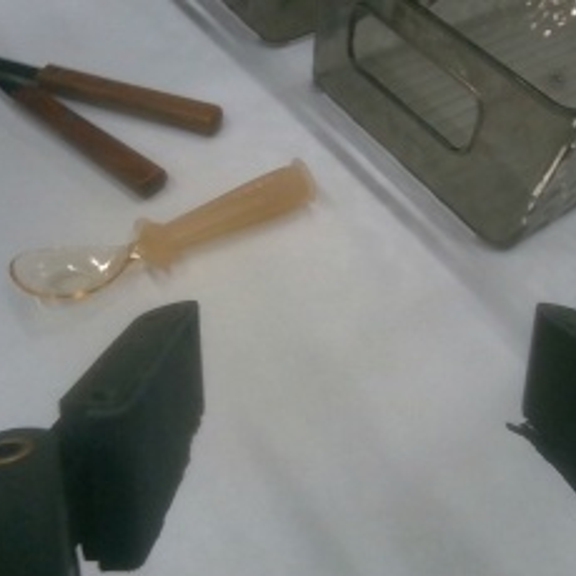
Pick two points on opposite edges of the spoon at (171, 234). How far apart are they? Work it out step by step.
Real size ≈ 12.9 cm
Opposite edges: (22, 285), (314, 187)
Size in pixels = sqrt((314 - 22)^2 + (285 - 187)^2) = 308 px
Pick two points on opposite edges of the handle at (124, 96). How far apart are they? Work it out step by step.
Real size ≈ 9.8 cm
Opposite edges: (39, 73), (218, 122)
Size in pixels = sqrt((218 - 39)^2 + (122 - 73)^2) = 186 px
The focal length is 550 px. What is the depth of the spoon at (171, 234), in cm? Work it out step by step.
Distance from the camera = focal length * real size / size in pixels = 550 * 12.9 / 308 = 23.0 cm
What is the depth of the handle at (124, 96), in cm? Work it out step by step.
Distance from the camera = focal length * real size / size in pixels = 550 * 9.8 / 186 = 29.0 cm
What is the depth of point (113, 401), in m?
0.068
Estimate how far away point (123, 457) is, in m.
0.067
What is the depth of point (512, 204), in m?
0.224
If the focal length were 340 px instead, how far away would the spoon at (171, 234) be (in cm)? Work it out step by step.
Distance from the camera = focal length * real size / size in pixels = 340 * 12.9 / 308 = 14.2 cm
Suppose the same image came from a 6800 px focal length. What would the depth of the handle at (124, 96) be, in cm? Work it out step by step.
Distance from the camera = focal length * real size / size in pixels = 6800 * 9.8 / 186 = 358.3 cm
